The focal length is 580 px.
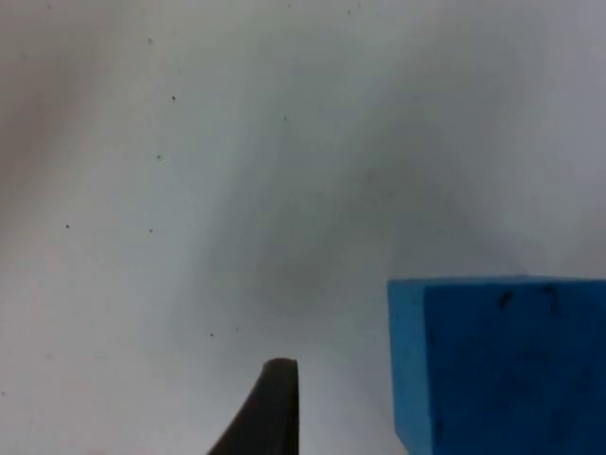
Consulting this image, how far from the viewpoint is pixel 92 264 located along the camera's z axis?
189 mm

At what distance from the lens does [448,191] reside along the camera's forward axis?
197 mm

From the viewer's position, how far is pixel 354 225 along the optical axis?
0.194m

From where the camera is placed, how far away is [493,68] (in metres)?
0.201

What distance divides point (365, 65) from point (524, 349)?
0.109 m

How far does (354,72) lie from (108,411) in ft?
0.454

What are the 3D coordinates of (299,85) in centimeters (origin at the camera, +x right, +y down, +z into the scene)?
(-0.1, -5.4, 19.7)

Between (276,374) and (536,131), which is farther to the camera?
(536,131)

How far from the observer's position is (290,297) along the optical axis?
191 millimetres

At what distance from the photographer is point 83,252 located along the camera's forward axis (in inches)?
7.45

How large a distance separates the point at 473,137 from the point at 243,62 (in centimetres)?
8.3

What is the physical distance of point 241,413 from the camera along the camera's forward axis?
9.2 cm

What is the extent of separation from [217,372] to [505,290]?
0.311 feet

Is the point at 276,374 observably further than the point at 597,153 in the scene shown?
No

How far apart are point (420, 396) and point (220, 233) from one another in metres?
0.084

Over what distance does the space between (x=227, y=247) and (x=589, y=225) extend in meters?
0.123

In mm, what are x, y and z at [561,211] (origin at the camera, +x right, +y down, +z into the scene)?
(88, -11, 198)

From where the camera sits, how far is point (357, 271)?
0.193 meters

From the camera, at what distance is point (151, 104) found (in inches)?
7.64

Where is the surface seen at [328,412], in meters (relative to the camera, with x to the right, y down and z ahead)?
(0.009, 0.055, 0.189)
